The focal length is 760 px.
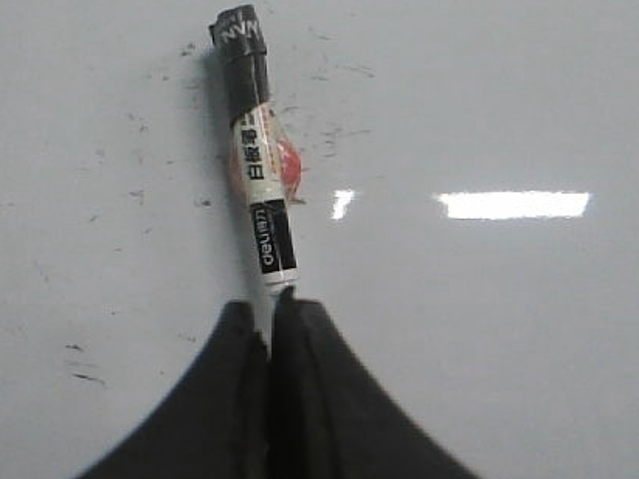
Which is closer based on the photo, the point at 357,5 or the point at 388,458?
the point at 388,458

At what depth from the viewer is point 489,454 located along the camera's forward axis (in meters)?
0.32

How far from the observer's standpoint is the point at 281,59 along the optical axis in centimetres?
32.4

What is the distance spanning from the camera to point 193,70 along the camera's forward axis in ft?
1.06

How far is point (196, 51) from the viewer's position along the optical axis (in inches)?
12.71

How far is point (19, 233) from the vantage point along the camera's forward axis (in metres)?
0.32

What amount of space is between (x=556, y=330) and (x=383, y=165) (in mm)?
98

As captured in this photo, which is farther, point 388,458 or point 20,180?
point 20,180

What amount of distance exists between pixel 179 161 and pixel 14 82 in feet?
0.26

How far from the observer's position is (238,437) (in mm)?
82

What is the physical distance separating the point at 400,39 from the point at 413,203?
0.235 ft

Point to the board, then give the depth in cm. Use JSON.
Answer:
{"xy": [588, 33], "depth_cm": 33.0}

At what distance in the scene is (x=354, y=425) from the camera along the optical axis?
84mm

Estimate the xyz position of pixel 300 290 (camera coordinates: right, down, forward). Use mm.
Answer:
(-8, 21, 320)

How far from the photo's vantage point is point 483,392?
1.063ft

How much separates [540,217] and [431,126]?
5.9 cm

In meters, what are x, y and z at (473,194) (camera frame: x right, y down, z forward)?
(0.065, -0.019, 0.326)

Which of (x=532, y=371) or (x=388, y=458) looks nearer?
(x=388, y=458)

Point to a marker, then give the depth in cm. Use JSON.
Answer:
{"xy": [256, 155], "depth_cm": 29.6}
